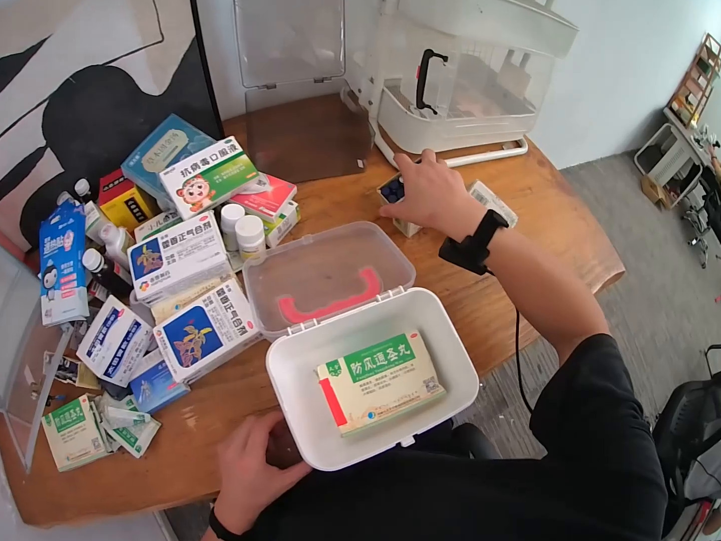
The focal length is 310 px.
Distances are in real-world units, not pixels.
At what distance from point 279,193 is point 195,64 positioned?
0.32m

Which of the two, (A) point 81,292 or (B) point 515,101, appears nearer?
(A) point 81,292

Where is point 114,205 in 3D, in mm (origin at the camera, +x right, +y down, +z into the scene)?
(-426, -113, 399)

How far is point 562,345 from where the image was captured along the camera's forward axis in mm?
323

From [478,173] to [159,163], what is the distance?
65.7 centimetres

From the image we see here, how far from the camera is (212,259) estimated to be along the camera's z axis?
1.269ft

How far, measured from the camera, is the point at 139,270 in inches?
13.91

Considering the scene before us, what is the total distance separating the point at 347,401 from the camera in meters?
0.36

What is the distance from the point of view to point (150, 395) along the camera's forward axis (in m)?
0.34

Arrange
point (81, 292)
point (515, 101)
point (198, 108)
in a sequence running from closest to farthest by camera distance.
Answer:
1. point (81, 292)
2. point (198, 108)
3. point (515, 101)

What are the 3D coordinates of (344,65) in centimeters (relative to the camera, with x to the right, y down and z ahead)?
(-3.2, -45.1, 57.0)

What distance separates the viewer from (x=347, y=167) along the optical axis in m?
0.58

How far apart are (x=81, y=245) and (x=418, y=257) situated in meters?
0.56

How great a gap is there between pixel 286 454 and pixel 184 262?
0.967ft

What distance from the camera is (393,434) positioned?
36.4 centimetres

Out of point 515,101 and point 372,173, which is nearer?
point 372,173

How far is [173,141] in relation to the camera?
423mm

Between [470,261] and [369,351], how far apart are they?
17.6cm

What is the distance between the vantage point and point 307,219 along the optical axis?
52.3 cm

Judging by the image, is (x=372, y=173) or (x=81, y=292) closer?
(x=81, y=292)

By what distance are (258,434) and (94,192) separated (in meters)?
0.56

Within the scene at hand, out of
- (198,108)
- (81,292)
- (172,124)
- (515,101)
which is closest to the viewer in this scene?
(81,292)

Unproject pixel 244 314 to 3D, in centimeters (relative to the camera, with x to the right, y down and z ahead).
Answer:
(-15.3, 5.8, 38.6)
